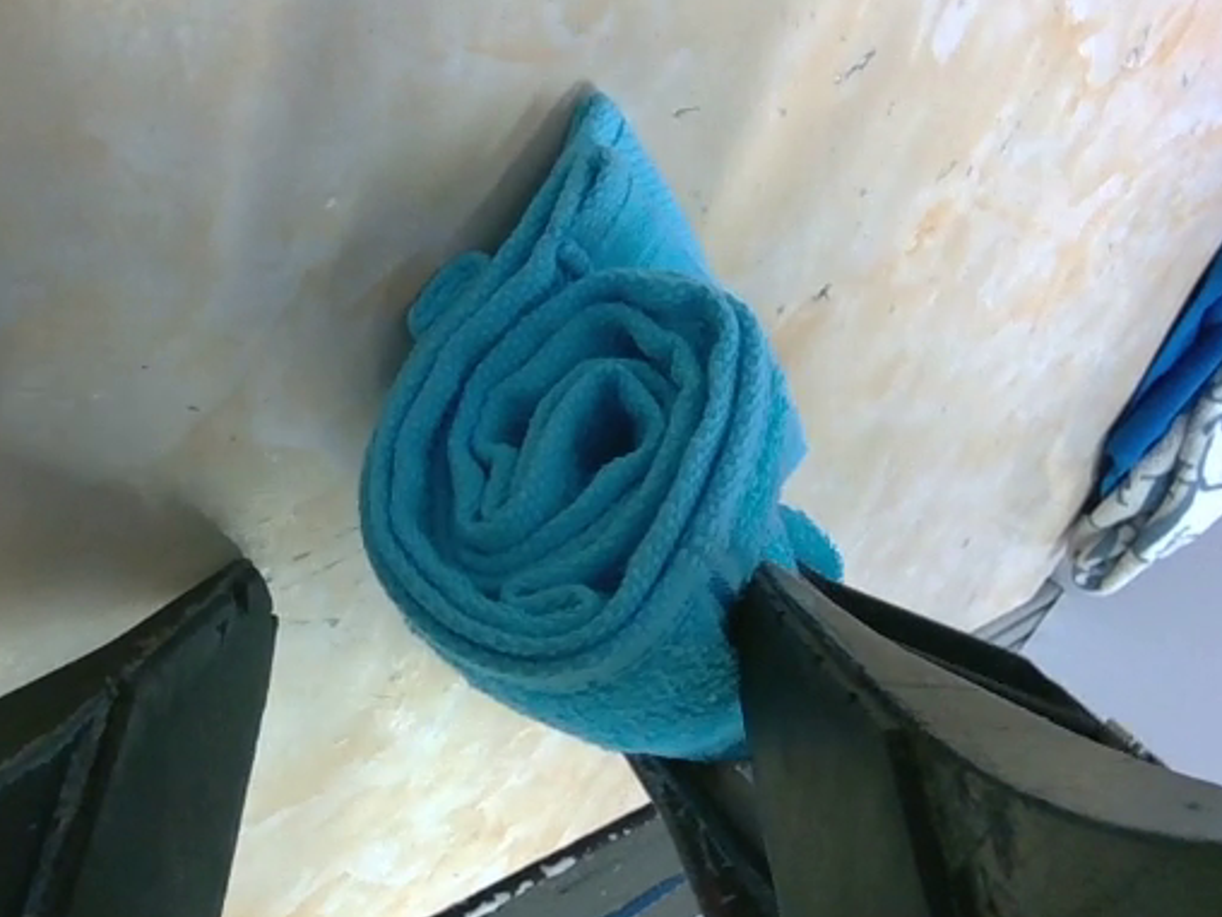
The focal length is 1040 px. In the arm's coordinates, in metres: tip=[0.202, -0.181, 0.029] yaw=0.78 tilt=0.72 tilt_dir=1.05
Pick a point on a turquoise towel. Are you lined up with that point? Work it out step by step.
Turquoise towel: pixel (588, 441)
Going straight down, the gripper lands at: (395, 500)
Offset right in the image ≈ 0.010 m
Offset up in the image ≈ 0.026 m
Image right, in the arm's axes = (cos(yaw), sin(yaw)) = (cos(0.78), sin(0.78)) = (0.711, 0.703)
Image up, in the arm's axes = (-sin(yaw), cos(yaw)) = (-0.703, 0.711)
Move = offset right × image right + offset up × image up = 0.010 × (0.711, 0.703) + 0.026 × (-0.703, 0.711) = (-0.011, 0.026) m
Goal = tip + move = (0.202, -0.181) + (-0.011, 0.026) = (0.191, -0.155) m
Distance to move = √((-0.011)² + 0.026²) = 0.028 m
Lined up (within 0.02 m)? 0.028 ≥ 0.02, so no
